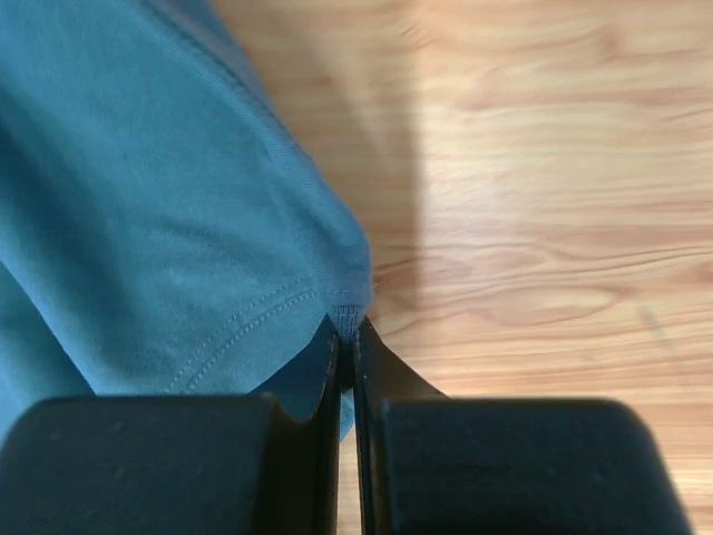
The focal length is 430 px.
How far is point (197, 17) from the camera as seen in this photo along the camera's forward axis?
0.405ft

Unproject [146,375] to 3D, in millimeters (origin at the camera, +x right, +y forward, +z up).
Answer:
(-80, 168, -43)

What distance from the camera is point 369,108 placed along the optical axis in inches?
5.18

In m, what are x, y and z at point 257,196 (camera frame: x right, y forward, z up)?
(-0.031, 0.141, 0.023)

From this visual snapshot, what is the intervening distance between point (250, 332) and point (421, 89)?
10.2cm

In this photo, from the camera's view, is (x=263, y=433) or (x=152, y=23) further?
(x=152, y=23)

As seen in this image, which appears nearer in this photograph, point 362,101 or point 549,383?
point 362,101

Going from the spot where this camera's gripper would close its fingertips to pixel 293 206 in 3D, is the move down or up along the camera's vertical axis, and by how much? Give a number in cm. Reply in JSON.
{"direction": "up", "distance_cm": 3.9}

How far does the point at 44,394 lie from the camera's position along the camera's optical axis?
17.2cm

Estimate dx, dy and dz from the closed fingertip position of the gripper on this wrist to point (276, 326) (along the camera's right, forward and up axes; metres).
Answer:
(-0.026, 0.009, -0.002)

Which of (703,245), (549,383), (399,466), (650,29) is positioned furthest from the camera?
(549,383)

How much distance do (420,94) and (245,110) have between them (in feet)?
0.173

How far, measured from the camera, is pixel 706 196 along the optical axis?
0.134 metres

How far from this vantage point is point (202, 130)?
0.135 meters

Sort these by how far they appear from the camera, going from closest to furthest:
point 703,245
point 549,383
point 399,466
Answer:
1. point 399,466
2. point 703,245
3. point 549,383

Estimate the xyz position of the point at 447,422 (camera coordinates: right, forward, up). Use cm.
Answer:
(0.7, 3.2, -1.2)

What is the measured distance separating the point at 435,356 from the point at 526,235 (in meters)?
0.055

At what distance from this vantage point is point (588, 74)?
124 mm

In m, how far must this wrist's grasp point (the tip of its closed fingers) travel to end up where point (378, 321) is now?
0.014

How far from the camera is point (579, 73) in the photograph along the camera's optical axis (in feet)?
0.406

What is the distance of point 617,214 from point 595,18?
5.9 centimetres

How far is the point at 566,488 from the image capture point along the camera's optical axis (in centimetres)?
2.9

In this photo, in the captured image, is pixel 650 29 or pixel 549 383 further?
pixel 549 383

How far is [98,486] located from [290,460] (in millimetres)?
21

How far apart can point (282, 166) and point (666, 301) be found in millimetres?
138

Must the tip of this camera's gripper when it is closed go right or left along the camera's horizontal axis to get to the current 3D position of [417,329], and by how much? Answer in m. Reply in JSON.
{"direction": "right", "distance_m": 0.025}

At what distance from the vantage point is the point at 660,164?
0.131 meters
